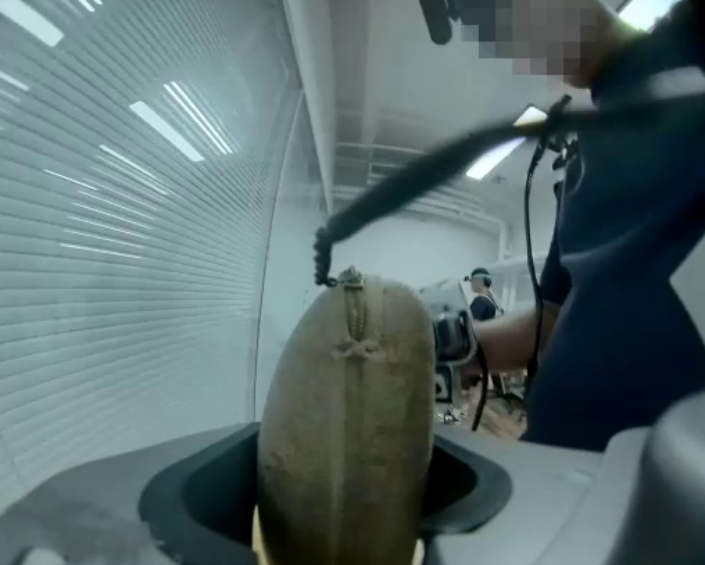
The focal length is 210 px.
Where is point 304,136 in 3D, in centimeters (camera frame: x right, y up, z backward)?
(-30.4, 104.1, -133.1)

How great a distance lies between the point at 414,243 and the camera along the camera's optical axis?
11.499 ft

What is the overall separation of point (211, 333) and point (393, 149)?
319.2cm

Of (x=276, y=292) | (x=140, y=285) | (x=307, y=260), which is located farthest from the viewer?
(x=307, y=260)

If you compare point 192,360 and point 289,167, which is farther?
point 289,167

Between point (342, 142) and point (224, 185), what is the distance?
9.356ft

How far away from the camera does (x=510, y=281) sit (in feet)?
11.887

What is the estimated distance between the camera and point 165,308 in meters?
0.362

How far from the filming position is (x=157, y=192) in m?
0.312

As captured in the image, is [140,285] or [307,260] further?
[307,260]

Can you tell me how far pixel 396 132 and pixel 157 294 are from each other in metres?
3.145

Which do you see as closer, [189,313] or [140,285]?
[140,285]

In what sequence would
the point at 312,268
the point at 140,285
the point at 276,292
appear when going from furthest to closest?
the point at 312,268 → the point at 276,292 → the point at 140,285

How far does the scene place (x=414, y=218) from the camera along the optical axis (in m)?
3.562

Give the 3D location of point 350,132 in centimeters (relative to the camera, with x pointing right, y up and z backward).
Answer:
(2.3, 208.5, -266.1)

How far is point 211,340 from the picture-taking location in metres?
0.545

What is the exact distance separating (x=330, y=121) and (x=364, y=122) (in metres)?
0.558

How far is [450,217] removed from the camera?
11.516 feet

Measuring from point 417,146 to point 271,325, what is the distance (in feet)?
9.981

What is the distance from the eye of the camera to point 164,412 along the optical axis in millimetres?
321

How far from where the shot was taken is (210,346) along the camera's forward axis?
0.538 metres

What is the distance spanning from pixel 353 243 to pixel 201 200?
301.0 centimetres

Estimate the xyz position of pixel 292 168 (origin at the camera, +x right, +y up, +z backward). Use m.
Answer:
(-0.344, 0.700, -1.177)
